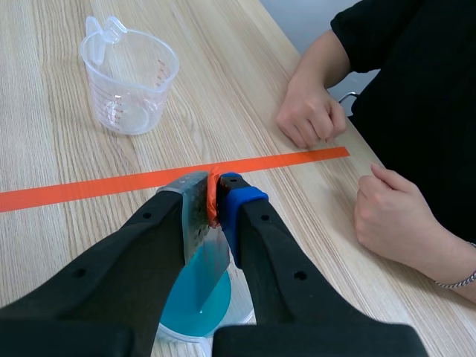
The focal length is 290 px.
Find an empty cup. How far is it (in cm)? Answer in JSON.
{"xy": [130, 74], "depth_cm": 34.7}
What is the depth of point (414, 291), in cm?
36.7
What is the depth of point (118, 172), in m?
0.31
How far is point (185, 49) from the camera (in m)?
0.48
